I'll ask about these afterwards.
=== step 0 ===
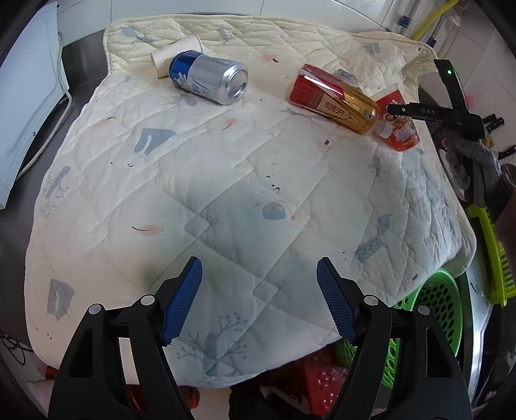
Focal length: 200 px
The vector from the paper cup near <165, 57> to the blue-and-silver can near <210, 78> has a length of 0.121 m.
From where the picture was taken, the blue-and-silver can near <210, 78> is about 0.202 m away.
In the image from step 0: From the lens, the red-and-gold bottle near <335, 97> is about 0.244 m away.
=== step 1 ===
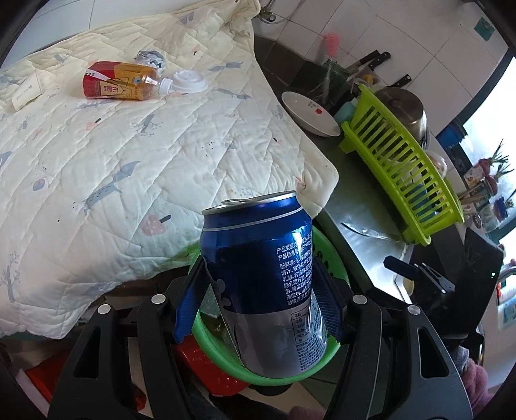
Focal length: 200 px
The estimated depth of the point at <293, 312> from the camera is 0.088 m.
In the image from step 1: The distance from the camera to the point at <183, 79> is 0.330 m.
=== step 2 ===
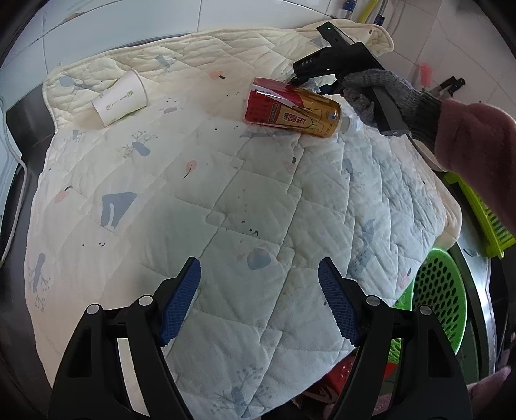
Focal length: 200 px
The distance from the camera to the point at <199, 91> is 0.307 m.
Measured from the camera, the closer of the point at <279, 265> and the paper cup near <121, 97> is the point at <279, 265>.
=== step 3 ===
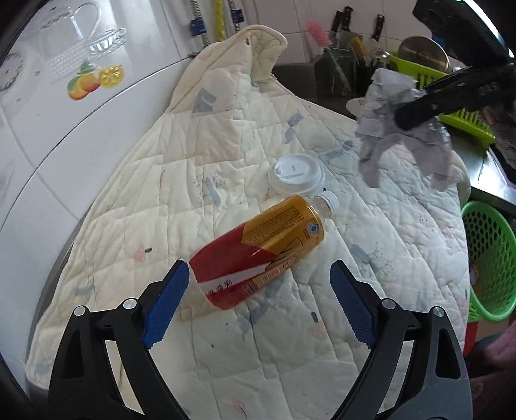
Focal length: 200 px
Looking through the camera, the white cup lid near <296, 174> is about 0.301 m away.
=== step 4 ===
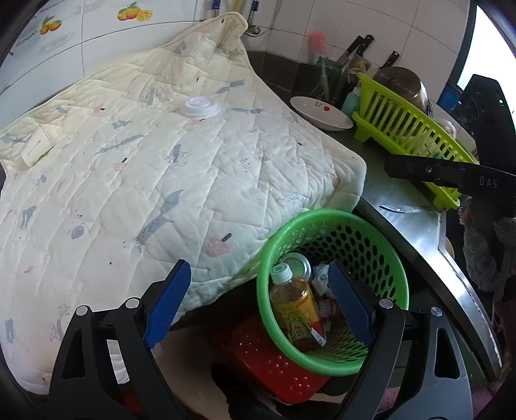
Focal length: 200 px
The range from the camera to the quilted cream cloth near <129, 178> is 0.245 m.
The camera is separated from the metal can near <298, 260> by 0.338 m.
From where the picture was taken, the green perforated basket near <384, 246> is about 0.312 m away.
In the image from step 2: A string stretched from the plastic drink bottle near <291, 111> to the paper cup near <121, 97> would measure 0.255 m.
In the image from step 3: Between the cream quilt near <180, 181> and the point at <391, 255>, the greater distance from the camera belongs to the cream quilt near <180, 181>.
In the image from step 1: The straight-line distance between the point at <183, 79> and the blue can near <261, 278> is 0.419 m.
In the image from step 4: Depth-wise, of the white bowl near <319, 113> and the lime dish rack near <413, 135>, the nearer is the lime dish rack.
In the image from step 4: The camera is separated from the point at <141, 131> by 0.320 m.
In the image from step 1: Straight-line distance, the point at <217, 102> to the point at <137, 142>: 0.192 m.
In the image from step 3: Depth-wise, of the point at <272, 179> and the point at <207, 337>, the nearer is the point at <207, 337>.
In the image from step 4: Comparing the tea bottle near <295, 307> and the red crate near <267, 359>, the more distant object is the red crate.
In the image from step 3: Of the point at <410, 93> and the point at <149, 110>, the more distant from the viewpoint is the point at <149, 110>.
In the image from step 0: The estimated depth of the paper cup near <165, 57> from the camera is 0.223 m.
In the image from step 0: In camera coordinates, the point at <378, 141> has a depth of 0.301 m.
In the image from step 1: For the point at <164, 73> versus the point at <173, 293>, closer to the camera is the point at <173, 293>.
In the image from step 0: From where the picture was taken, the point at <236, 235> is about 0.165 m away.
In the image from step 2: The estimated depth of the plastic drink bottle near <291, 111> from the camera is 0.251 m.
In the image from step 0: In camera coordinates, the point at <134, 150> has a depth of 0.180 m.
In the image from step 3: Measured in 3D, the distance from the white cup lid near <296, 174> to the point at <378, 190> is 0.134 m.
